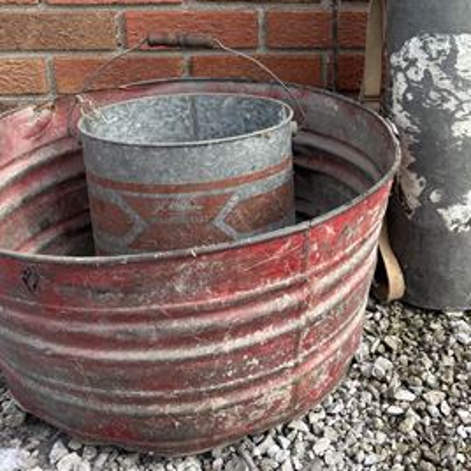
From the look of it, the surface at (443, 292) is 1.5 m from the camera.
In the comparison between the surface at (450, 229) and the surface at (162, 385), the closer to the camera is the surface at (162, 385).
The z-distance from the camera to the pesticide sprayer tank at pixel (456, 76) is 1.4 m.
The direct distance between the bucket inside tub at pixel (187, 171) and the pesticide sprayer tank at pixel (456, 76) works out to 0.4 m.
The z-distance from the camera to the bucket inside tub at pixel (187, 171) is 1.3 m.
In this image, the depth of the surface at (0, 48) is roughly 1.6 m.
